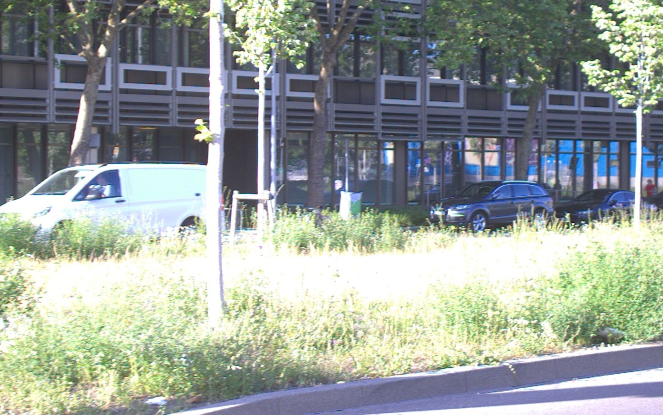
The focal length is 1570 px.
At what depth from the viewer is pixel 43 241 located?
22.5m

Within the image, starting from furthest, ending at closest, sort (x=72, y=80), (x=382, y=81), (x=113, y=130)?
(x=382, y=81), (x=113, y=130), (x=72, y=80)

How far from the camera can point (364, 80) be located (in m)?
61.6

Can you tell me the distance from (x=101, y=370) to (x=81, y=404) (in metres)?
0.61

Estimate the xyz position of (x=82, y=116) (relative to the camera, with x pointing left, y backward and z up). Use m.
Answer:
(8.23, -51.65, 2.98)

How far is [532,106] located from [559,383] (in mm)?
56648

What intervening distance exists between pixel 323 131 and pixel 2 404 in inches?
2039

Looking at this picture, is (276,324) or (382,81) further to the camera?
(382,81)

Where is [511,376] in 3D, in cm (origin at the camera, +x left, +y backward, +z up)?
(-119, -1041, -111)

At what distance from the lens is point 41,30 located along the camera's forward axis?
52.0m

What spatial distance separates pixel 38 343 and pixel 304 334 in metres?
2.04

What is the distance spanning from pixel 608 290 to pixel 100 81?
41330 mm

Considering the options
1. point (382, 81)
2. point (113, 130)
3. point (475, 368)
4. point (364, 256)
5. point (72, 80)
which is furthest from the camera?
point (382, 81)

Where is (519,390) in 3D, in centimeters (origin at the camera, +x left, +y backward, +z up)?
(-125, -1045, -120)

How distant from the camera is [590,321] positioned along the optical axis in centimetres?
1178

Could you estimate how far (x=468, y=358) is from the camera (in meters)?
10.5

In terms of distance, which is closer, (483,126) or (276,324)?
(276,324)

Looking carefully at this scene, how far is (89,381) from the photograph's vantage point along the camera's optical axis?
9.23m

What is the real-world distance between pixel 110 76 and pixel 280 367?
38124mm

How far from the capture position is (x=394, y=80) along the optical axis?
61.2 meters

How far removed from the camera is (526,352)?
434 inches

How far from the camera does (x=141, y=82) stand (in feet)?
174

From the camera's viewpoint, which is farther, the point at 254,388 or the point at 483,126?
the point at 483,126
